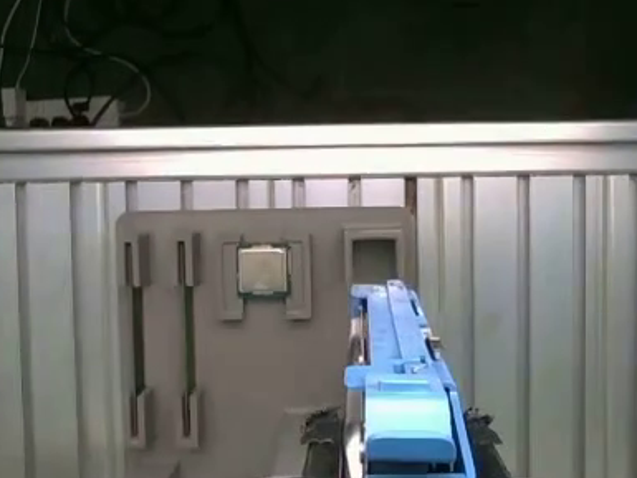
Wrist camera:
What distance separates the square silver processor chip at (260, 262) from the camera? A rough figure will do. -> That's 45 centimetres.
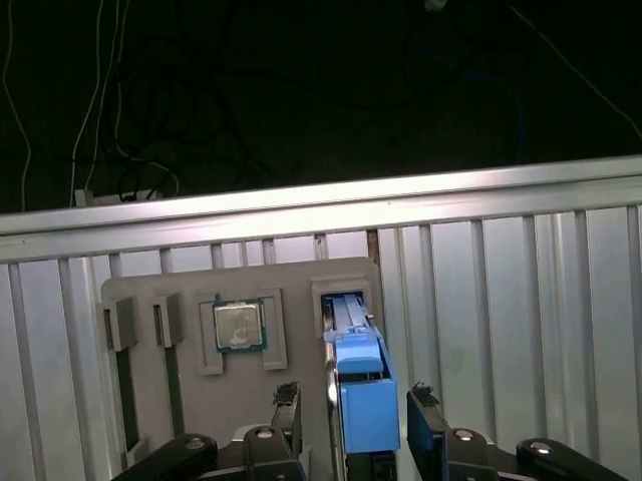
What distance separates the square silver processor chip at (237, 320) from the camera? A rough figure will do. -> That's 28 centimetres.
